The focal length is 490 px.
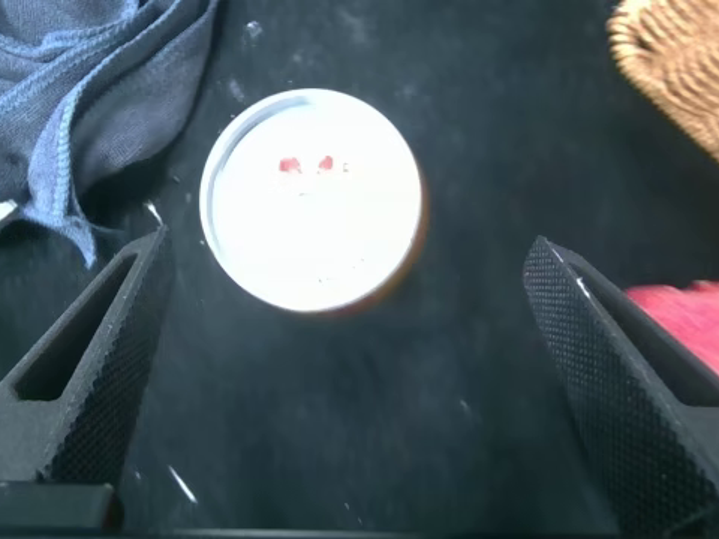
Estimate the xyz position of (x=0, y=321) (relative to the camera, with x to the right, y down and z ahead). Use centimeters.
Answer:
(-18.0, 2.6, 22.6)

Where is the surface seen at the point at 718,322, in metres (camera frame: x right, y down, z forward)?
(0.107, 0.016, 0.155)

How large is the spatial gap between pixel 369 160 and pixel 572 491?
16.9 cm

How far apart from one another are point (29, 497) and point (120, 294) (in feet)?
0.144

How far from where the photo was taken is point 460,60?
214 millimetres

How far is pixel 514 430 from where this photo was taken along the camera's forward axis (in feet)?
0.691

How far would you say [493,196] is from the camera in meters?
0.212

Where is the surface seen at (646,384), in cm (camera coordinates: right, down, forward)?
(4.7, 1.9, 8.4)

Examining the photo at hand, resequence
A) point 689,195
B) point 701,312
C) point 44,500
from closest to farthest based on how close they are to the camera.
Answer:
point 44,500
point 701,312
point 689,195

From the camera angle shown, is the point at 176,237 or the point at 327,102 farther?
the point at 176,237

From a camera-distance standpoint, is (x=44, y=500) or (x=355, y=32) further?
(x=355, y=32)

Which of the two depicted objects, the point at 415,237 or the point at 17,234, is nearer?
the point at 415,237

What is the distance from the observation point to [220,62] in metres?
0.220

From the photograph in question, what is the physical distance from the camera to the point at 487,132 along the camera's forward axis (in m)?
0.213

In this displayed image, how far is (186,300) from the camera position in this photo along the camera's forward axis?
0.221 metres

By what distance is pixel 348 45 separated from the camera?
21.7 cm

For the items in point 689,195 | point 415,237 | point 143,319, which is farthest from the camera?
point 689,195

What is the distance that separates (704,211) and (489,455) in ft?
0.432

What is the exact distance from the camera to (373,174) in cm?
12.7

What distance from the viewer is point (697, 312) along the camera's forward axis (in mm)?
160

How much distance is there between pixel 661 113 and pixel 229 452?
235 millimetres

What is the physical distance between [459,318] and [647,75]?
0.121 metres

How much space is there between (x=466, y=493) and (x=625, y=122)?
0.168 m
